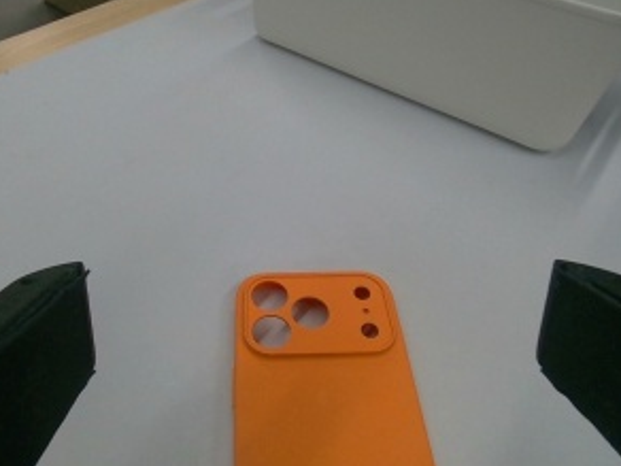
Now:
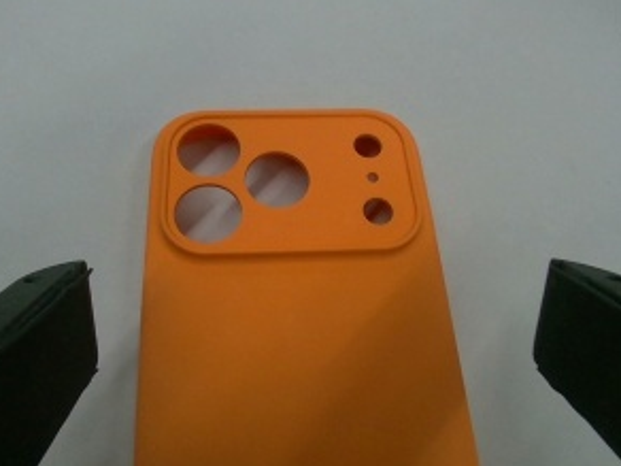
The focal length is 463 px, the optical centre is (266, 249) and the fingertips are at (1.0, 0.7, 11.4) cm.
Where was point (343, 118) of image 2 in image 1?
[347, 276]
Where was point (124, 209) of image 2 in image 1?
[217, 330]
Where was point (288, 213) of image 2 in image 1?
[317, 331]
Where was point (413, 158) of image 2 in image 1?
[389, 299]
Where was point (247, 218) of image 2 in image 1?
[294, 333]
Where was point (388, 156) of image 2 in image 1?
[374, 298]
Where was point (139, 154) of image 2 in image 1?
[225, 297]
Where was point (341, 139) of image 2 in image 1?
[346, 289]
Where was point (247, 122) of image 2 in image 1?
[291, 279]
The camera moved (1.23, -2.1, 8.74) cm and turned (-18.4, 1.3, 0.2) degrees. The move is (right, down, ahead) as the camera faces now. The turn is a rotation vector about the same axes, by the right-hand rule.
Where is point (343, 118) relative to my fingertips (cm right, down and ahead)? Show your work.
Same point in image 1: (347, 276)
Lens distortion: small
Corrected for the turn = (347, 276) rotated by (18.4, -1.3, -0.2) degrees = (339, 124)
Shift in y = 124 − 118 = 6 px, too small to triangulate
Depth by eye ≈ 13.2 cm
Right of the camera = (x − centre x) × depth ÷ focal length = (343 − 266) × 13.2 ÷ 463 = 2.2 cm
Down from the camera = (y − centre y) × depth ÷ focal length = (118 − 249) × 13.2 ÷ 463 = -3.7 cm
Offset = (right, down, depth) − fingertips = (2.2, -3.7, 13.2) − (1.0, 0.7, 11.4) = (1.2, -4.4, 1.8) cm
Between the fingers? no
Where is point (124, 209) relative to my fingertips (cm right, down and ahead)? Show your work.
Same point in image 1: (217, 330)
Lens distortion: small
Corrected for the turn = (217, 330) rotated by (18.4, -1.3, -0.2) degrees = (207, 180)
Shift in x = 207 − 124 = 83 px
Pixels from centre = 207 − 266 = -59 px
Depth = (focal length × move right − pixels from centre × move ahead) ÷ shift = (463 × 1.23 − (-59) × 8.74) ÷ 83 = (569.49 − (-515.66)) ÷ 83 = 1085.15 ÷ 83 = 13.1 cm
Right of the camera = (x − centre x) × depth ÷ focal length = (124 − 266) × 13.1 ÷ 463 = -4.0 cm
Down from the camera = (y − centre y) × depth ÷ focal length = (209 − 249) × 13.1 ÷ 463 = -1.1 cm
Offset = (right, down, depth) − fingertips = (-4.0, -1.1, 13.1) − (1.0, 0.7, 11.4) = (-5.0, -1.8, 1.7) cm
Between the fingers? no
